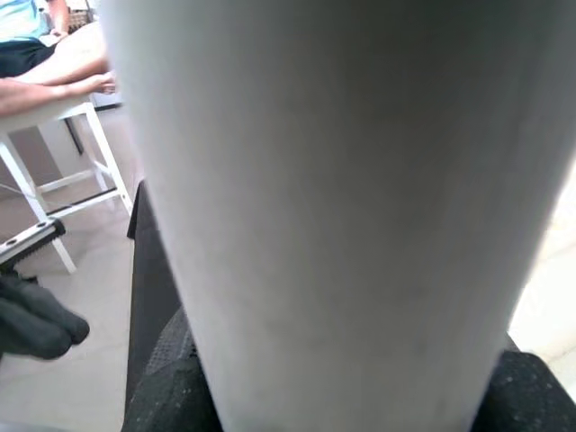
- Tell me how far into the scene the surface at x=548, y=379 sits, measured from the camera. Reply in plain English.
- Looks like 2.5 in.
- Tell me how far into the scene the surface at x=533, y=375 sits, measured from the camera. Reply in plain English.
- Looks like 2.5 in.
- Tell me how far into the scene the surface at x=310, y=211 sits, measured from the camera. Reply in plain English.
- Looks like 1.7 in.
